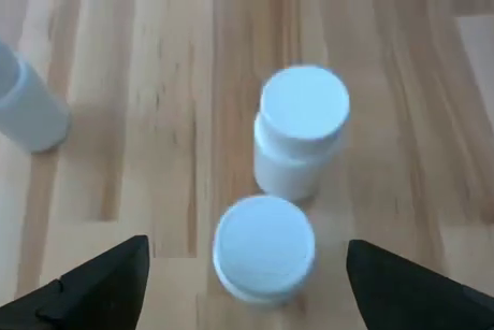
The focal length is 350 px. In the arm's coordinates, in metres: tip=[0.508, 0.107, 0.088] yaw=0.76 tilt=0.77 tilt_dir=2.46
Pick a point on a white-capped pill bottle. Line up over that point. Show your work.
White-capped pill bottle: pixel (264, 249)
Spot straight below the gripper: (256, 265)
Gap right in the picture ≈ 0.003 m
Gap up in the picture ≈ 0.005 m
Picture right, in the arm's axes = (cos(yaw), sin(yaw)) = (cos(0.76), sin(0.76)) = (0.725, 0.689)
Picture up, in the arm's axes = (-sin(yaw), cos(yaw)) = (-0.689, 0.725)
Move = gap right × picture right + gap up × picture up = 0.003 × (0.725, 0.689) + 0.005 × (-0.689, 0.725) = (-0.001, 0.006) m
Target = tip + move = (0.508, 0.107) + (-0.001, 0.006) = (0.507, 0.113) m
Distance to move = √((-0.001)² + 0.006²) = 0.006 m
Already lined up (within 0.02 m)? 0.006 < 0.02, so yes
